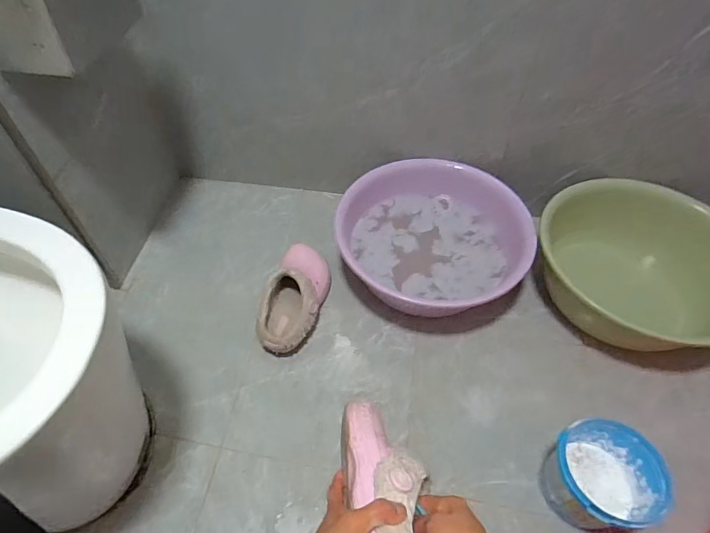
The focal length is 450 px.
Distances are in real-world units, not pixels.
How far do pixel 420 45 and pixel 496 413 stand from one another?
641 mm

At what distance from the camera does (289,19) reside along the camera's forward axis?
0.79 meters

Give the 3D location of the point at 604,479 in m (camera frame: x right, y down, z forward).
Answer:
(0.354, 0.305, 0.673)

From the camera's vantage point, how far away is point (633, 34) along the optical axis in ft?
2.38

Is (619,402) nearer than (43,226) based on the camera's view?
No

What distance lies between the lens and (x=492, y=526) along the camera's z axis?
668mm

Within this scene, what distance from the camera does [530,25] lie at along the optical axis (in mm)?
736

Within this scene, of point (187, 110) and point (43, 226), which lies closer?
point (43, 226)

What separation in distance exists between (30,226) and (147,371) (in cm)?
36.8

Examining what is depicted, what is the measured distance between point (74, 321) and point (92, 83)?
0.51 m

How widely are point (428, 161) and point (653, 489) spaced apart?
655 mm

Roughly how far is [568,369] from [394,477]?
51.3 centimetres

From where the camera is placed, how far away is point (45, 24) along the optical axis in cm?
50.3

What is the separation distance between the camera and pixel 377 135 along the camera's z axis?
3.030ft

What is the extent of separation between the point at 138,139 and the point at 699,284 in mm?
1108

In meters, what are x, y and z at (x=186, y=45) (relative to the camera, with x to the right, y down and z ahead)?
(-0.326, -0.425, 0.833)

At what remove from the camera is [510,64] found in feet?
2.57

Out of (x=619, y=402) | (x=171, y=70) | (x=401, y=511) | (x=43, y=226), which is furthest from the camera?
(x=171, y=70)

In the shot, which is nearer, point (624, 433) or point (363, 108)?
point (624, 433)

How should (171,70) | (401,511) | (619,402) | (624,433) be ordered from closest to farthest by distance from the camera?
(401,511) → (624,433) → (619,402) → (171,70)

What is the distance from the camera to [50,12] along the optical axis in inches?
19.52

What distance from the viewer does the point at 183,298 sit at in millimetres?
889

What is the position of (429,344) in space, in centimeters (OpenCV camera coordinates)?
(13.5, 14.4, 84.4)
